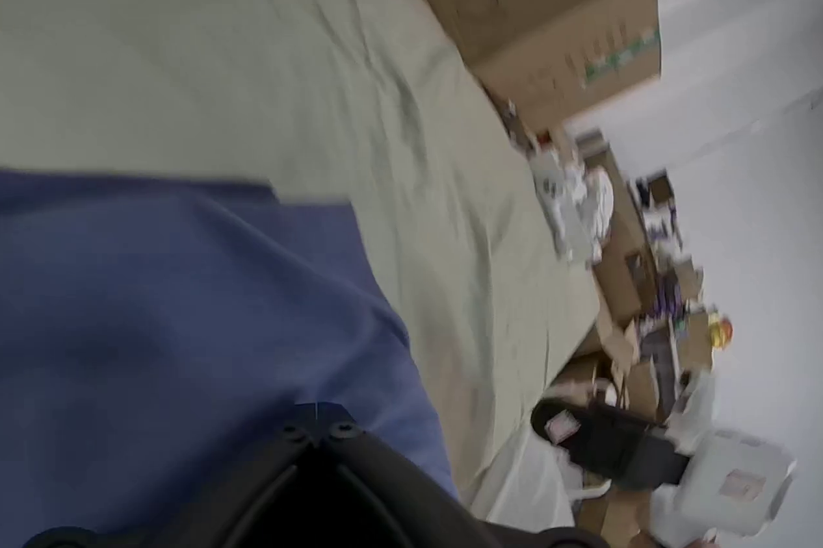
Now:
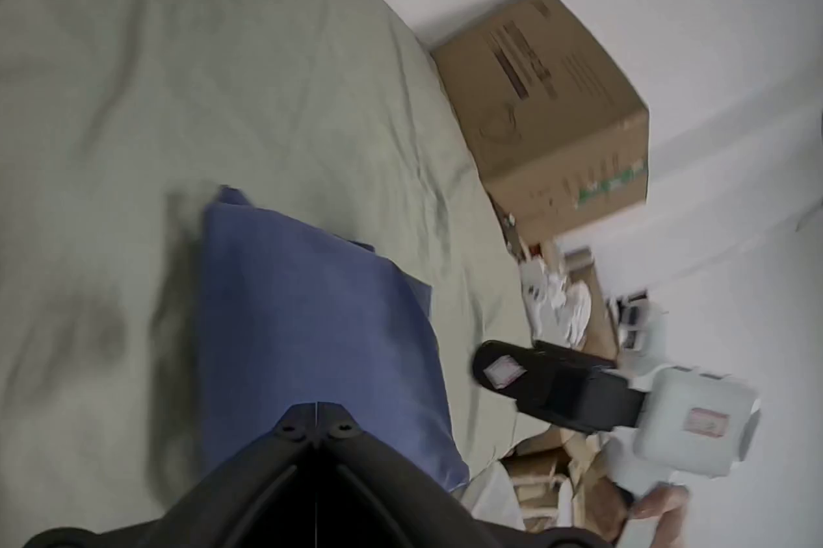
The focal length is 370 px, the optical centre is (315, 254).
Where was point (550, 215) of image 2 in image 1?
[555, 98]
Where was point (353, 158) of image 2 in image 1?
[241, 53]
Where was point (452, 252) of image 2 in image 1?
[431, 158]
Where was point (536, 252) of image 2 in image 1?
[546, 140]
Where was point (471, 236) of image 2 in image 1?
[460, 134]
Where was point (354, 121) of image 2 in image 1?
[247, 6]
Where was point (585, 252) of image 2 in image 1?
[596, 135]
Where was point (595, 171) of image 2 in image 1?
[601, 44]
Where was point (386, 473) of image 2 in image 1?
on the gripper
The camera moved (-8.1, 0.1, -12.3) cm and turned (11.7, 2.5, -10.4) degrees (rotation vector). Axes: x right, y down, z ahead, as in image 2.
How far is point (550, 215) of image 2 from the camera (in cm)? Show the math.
Match in image 1: (555, 98)
Lens distortion: too large to triangulate
Depth by eye: about 100.5 cm
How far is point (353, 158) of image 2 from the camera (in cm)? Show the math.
Match in image 1: (241, 53)
Lens distortion: too large to triangulate
Depth by eye: about 37.9 cm
